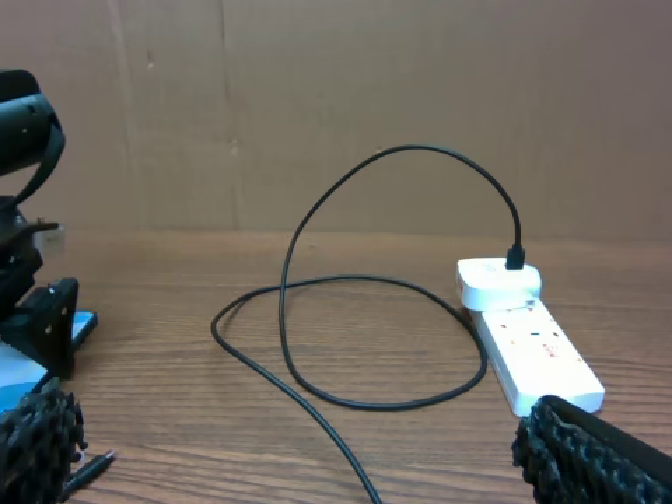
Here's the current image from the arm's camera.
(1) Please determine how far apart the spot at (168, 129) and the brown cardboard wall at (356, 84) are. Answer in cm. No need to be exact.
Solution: Around 25 centimeters.
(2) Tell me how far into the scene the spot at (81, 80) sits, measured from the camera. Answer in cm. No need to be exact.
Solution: Around 57 centimeters.
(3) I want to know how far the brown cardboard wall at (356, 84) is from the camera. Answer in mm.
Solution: Around 555 millimeters.
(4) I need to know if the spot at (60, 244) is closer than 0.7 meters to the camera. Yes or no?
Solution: Yes.
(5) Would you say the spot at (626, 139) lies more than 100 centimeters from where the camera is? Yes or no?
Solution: No.
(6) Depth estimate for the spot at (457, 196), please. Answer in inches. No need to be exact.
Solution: Around 24 inches.
